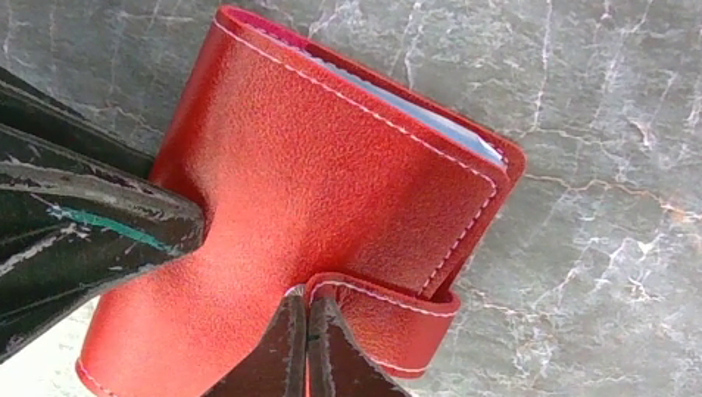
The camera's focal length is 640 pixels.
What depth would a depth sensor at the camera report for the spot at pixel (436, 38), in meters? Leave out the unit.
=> 0.15
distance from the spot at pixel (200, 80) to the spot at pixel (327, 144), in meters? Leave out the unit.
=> 0.03
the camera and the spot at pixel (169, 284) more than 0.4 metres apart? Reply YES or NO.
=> NO.
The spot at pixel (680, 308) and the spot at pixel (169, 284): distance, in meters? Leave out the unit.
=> 0.13
